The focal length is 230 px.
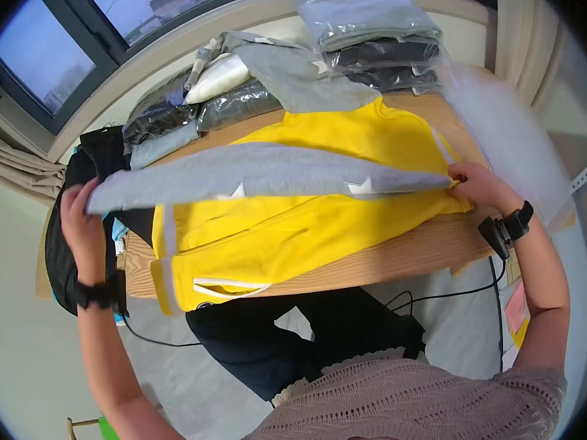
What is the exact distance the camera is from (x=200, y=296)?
1.071ft

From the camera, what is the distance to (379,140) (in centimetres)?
38.3

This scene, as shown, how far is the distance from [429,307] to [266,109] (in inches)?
40.51

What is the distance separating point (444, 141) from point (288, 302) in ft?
1.637

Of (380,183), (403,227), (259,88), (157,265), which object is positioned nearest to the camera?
(380,183)

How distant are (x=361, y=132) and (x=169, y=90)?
467 millimetres

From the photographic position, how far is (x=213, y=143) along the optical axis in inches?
20.14

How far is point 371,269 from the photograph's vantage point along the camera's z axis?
0.315 meters

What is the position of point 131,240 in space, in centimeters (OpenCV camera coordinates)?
(-40.1, 4.6, 45.2)

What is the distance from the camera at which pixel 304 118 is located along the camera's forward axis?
0.421 meters

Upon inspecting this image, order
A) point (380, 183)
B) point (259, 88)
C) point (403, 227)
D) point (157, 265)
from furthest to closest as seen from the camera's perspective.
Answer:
point (259, 88)
point (157, 265)
point (403, 227)
point (380, 183)

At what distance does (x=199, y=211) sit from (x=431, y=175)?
0.405 meters

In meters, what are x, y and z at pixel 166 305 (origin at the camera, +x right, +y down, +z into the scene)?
(-0.232, 0.155, 0.343)

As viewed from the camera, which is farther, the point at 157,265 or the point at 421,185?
the point at 157,265

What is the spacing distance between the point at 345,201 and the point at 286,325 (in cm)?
82.0

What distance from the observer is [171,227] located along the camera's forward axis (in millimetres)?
402

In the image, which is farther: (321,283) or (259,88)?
(259,88)

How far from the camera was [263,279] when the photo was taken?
1.056ft

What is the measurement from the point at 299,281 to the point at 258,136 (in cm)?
29.0

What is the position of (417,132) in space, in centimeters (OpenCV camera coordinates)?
(23.2, -16.5, 35.4)

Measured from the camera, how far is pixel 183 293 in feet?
1.080

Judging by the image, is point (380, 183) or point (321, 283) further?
point (321, 283)

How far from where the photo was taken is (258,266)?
32.4 cm
